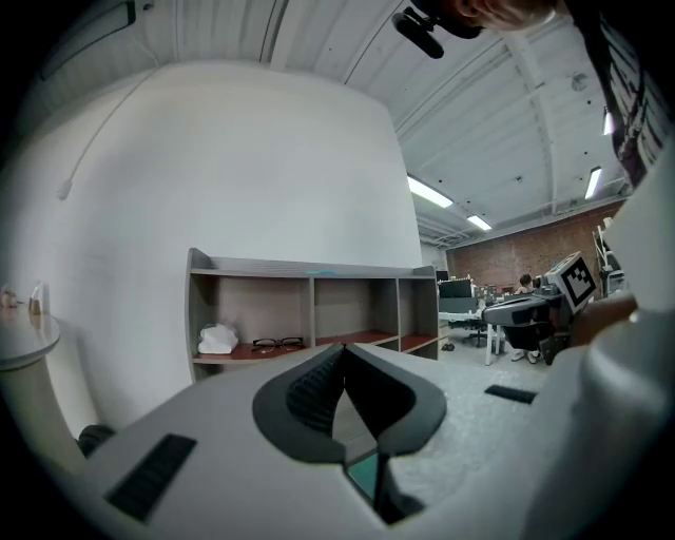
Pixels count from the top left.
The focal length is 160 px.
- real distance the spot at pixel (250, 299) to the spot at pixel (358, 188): 0.64 meters
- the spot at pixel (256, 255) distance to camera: 0.48 meters
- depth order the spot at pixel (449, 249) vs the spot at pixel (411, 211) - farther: The spot at pixel (449, 249)
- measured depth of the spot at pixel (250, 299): 0.45 meters
